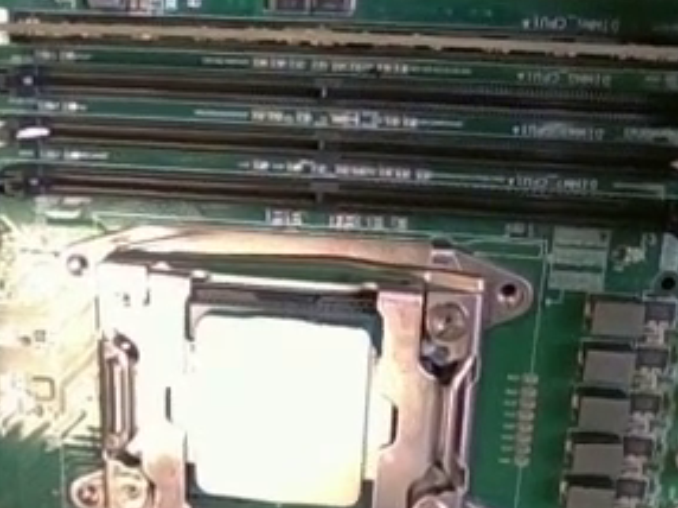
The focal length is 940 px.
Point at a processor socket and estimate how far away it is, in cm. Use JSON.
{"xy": [290, 373], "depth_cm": 20.2}
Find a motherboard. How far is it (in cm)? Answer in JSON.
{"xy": [591, 155], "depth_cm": 18.3}
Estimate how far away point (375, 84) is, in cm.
18.4
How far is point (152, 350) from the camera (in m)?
0.205
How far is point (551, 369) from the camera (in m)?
0.202
